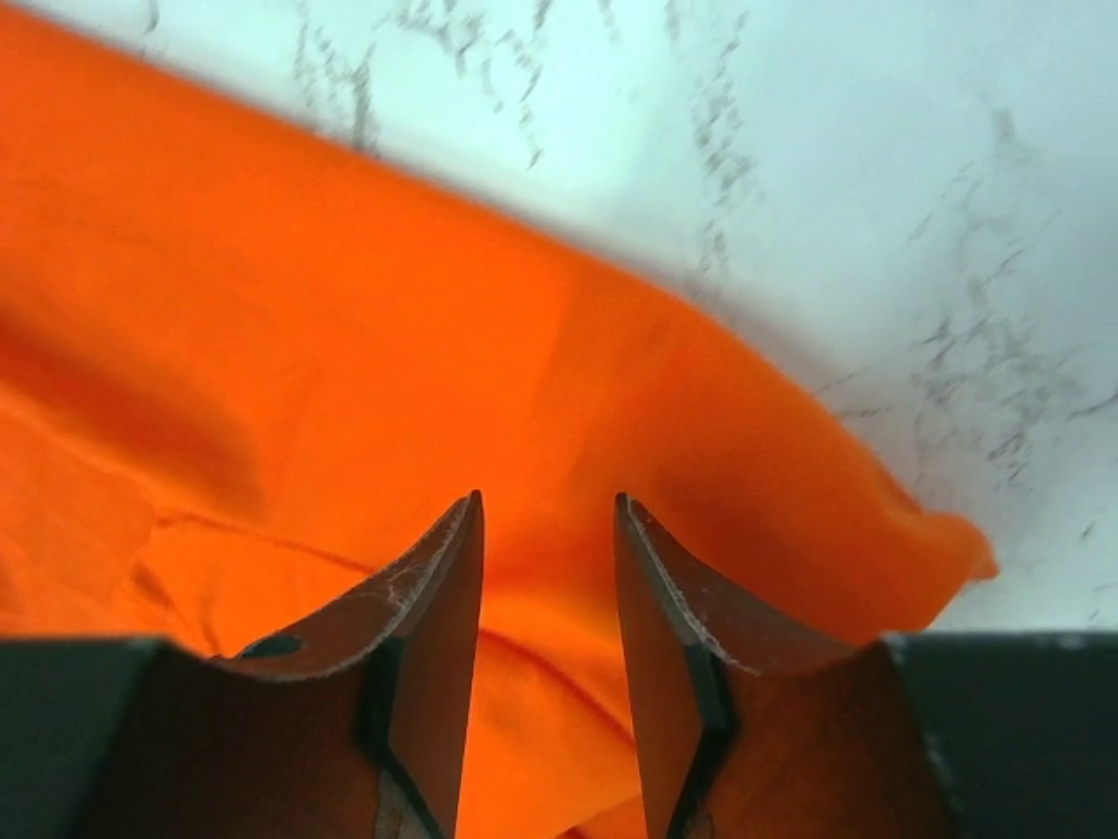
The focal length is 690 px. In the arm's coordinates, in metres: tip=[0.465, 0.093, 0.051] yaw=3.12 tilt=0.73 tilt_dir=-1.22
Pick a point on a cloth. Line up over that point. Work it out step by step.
Cloth: pixel (276, 348)
Where the gripper would land: (580, 483)
Offset right in the image: about -0.096 m
Offset up in the image: about 0.032 m
Image right, in the arm's axes = (cos(yaw), sin(yaw)) = (cos(3.12), sin(3.12)) = (-1.000, 0.022)
Image up, in the arm's axes = (-sin(yaw), cos(yaw)) = (-0.022, -1.000)
Move = offset right * image right + offset up * image up = -0.096 * (-1.000, 0.022) + 0.032 * (-0.022, -1.000) = (0.095, -0.034) m
Target = tip + move = (0.465, 0.093) + (0.095, -0.034) = (0.560, 0.059) m
Distance to move = sqrt(0.095^2 + (-0.034)^2) = 0.101 m
Lined up before moving (within 0.02 m)? 0.101 >= 0.02, so no
